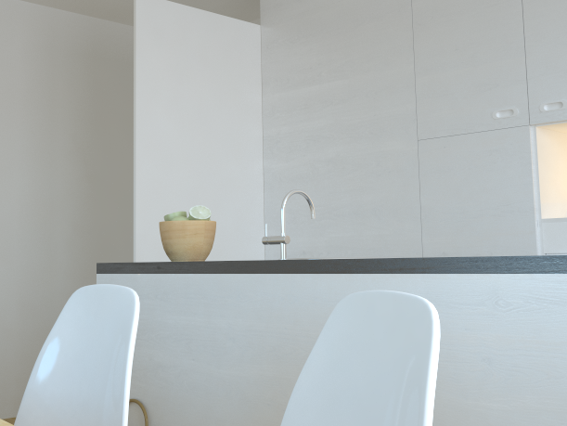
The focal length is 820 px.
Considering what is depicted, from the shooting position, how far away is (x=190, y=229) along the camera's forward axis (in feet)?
9.31

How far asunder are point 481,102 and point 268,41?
152 centimetres

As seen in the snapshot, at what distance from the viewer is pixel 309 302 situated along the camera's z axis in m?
2.32

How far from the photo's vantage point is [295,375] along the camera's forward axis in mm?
2345

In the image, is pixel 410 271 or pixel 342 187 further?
pixel 342 187

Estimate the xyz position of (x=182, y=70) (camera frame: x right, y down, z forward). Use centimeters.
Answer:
(-57, -80, 454)

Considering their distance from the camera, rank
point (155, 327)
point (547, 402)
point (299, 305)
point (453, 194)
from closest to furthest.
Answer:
point (547, 402), point (299, 305), point (155, 327), point (453, 194)

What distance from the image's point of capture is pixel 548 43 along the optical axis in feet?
12.4

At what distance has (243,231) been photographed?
4821 mm

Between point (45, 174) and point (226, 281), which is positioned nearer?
point (226, 281)

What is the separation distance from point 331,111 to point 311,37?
478 millimetres

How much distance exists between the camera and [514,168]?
387 centimetres

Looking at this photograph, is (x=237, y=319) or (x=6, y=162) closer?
(x=237, y=319)

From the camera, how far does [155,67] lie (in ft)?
14.4

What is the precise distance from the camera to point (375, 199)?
14.4 feet

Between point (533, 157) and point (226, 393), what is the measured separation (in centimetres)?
201

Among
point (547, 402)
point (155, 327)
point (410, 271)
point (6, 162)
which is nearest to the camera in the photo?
point (547, 402)

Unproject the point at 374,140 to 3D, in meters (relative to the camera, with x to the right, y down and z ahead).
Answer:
(0.48, -0.39, 4.41)

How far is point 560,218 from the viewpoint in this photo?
12.3ft

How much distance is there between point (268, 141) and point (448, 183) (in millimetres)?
1268

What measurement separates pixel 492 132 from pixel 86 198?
290 cm

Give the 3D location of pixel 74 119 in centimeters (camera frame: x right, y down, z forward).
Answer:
(-144, -65, 558)

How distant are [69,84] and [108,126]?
1.37 feet
